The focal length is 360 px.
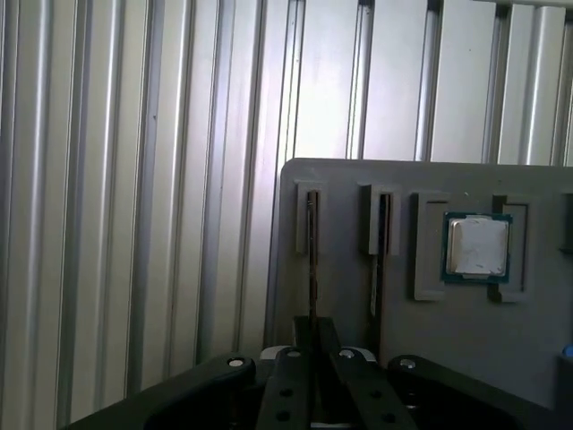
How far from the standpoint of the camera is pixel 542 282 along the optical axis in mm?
195

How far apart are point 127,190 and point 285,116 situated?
9.8 cm

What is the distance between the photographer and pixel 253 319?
20.1 cm

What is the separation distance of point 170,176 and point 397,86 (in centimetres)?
13.7

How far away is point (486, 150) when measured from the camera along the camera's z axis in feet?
0.65

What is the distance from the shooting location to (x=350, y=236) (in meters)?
0.19

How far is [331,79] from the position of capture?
198mm

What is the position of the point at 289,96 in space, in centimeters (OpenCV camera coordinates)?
(0.1, -6.9, 19.8)

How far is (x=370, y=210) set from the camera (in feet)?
0.58

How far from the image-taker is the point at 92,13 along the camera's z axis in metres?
0.20

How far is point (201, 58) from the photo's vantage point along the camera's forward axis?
197 mm

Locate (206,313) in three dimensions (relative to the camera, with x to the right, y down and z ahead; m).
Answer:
(-0.046, 0.054, 0.202)

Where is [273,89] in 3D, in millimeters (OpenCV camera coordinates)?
(-8, -73, 198)

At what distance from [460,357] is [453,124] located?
0.431 ft

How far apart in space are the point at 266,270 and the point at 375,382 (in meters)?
0.11

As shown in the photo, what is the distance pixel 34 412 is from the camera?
202mm

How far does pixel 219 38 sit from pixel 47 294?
6.90 inches

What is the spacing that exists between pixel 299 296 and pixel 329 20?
0.15 meters
